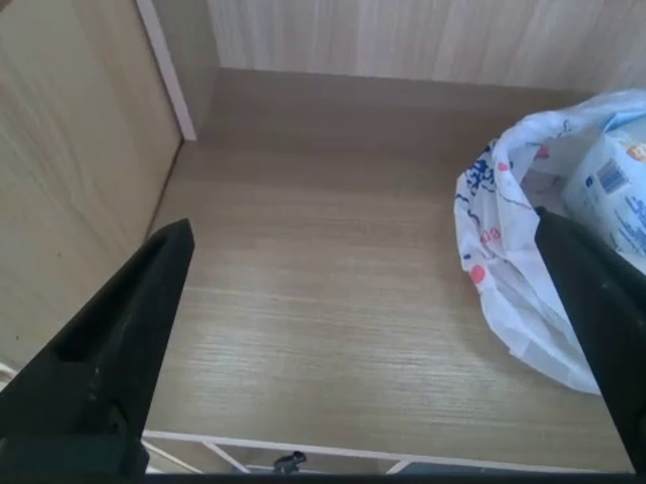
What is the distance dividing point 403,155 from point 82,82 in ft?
1.063

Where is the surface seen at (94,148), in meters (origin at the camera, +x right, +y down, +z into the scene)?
(-0.175, -0.071, 0.344)

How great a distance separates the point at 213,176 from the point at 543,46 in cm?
40.8

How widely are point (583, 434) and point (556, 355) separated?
0.290 ft

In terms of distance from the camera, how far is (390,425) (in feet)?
1.156

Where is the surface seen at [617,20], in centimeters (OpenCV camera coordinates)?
(32.1, -24.2, 49.6)

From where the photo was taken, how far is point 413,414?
358 millimetres

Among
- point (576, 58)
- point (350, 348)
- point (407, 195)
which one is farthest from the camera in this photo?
point (576, 58)

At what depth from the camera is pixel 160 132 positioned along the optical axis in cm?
46.1

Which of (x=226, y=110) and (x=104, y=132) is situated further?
(x=226, y=110)

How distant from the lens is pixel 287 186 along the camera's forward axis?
48.1cm

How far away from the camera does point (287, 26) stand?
52.6 cm

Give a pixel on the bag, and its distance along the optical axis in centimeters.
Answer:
[513, 256], 36.0 centimeters

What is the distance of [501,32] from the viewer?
51.5 centimetres

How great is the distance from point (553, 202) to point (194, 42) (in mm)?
417

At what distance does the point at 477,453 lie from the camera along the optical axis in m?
0.344

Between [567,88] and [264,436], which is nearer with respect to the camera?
[264,436]

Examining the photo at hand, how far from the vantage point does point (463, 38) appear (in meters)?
0.524
